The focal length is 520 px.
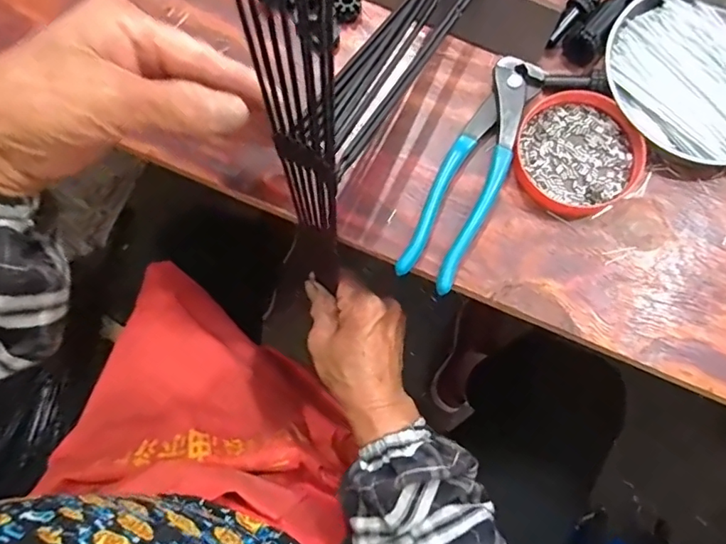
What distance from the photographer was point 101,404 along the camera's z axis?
527mm

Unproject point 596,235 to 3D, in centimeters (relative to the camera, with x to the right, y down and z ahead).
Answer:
(15.2, -2.4, 32.7)

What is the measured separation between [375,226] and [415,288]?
771 millimetres

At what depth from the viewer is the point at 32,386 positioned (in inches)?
41.04

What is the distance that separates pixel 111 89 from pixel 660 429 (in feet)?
3.705

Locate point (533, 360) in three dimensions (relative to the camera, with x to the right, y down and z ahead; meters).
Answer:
(0.272, 0.142, 0.805)

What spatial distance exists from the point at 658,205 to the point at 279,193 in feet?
0.824

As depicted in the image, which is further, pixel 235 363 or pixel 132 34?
pixel 235 363

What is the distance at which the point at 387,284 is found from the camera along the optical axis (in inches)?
43.17

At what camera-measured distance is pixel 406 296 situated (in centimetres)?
110.5

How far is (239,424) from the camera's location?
49.9cm

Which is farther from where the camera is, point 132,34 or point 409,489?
point 409,489

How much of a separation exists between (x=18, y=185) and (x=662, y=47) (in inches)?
15.73

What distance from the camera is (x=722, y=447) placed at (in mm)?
1000

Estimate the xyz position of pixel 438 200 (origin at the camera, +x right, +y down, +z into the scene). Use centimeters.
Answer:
(4.9, -4.5, 33.0)

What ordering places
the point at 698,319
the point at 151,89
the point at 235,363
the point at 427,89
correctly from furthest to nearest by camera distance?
the point at 235,363 → the point at 427,89 → the point at 698,319 → the point at 151,89

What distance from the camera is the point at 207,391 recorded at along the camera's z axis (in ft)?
1.639

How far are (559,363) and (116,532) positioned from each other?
2.231ft

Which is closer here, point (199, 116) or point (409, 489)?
point (199, 116)

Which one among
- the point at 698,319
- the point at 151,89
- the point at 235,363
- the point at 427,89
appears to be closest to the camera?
the point at 151,89

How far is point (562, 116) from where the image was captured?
0.343 m

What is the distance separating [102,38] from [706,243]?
1.186ft

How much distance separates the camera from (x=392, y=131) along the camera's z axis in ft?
1.165
